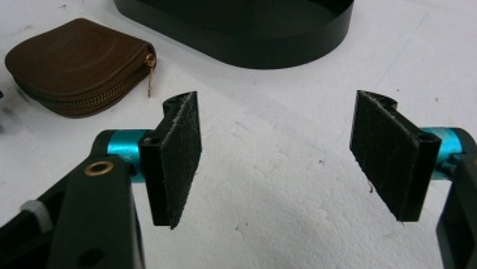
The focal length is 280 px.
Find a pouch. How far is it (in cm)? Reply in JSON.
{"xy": [76, 63], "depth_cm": 21.7}
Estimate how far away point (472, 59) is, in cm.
22.2
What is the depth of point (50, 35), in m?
0.246
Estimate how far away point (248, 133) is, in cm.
19.1
